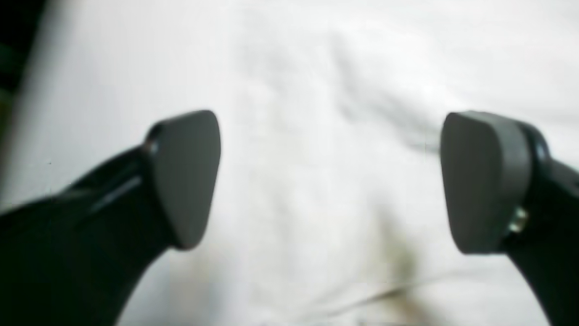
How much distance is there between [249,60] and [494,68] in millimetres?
142

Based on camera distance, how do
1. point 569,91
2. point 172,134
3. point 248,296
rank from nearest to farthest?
point 172,134, point 569,91, point 248,296

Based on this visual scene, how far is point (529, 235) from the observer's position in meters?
0.067

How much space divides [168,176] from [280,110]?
0.428ft

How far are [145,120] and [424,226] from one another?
0.187m

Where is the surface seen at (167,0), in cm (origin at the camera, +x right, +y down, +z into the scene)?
(-8.1, -10.9, 23.3)

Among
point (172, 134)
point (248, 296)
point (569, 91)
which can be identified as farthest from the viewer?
point (248, 296)

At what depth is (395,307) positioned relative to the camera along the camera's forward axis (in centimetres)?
17.9

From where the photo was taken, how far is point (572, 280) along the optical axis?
0.191ft

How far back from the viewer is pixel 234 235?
21.1 cm

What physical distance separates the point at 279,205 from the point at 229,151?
1.83 inches

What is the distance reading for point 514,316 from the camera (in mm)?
160

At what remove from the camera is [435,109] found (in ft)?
0.570

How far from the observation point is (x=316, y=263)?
7.65 inches

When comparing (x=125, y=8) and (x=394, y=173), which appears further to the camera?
(x=125, y=8)

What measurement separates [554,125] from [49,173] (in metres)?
0.319

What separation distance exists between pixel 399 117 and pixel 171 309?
0.598 ft

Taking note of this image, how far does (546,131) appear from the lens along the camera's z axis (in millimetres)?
156

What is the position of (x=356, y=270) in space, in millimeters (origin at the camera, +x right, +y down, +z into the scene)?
(38, 60, 186)

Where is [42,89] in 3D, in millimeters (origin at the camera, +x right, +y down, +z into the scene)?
(-176, -53, 263)

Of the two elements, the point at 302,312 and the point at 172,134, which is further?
the point at 302,312

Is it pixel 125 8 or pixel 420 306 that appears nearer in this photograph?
pixel 420 306

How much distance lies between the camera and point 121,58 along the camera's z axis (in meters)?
0.242
